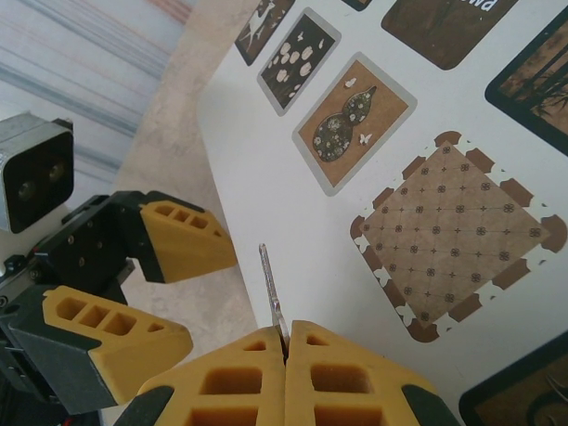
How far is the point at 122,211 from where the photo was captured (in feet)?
0.732

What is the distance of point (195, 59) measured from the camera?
0.499m

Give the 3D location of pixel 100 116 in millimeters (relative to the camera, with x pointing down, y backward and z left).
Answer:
(-169, -634, 320)

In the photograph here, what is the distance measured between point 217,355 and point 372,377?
0.103 feet

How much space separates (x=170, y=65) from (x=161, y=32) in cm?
10.1

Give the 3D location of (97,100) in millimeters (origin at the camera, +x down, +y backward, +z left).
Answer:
(-193, -623, 320)

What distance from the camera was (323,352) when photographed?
76 mm

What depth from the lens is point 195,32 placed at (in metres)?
0.534

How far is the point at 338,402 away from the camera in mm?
60

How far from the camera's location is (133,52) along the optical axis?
0.626m

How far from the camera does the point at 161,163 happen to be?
48.0 centimetres

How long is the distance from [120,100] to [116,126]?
0.152 feet

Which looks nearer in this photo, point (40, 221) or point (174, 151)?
point (40, 221)

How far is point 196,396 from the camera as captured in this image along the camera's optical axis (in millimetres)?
61

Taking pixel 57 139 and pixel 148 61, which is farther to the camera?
pixel 148 61

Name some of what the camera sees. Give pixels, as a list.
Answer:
- key [271, 288]

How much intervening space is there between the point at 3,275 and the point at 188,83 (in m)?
0.378

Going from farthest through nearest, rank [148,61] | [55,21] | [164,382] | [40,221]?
[148,61]
[55,21]
[40,221]
[164,382]
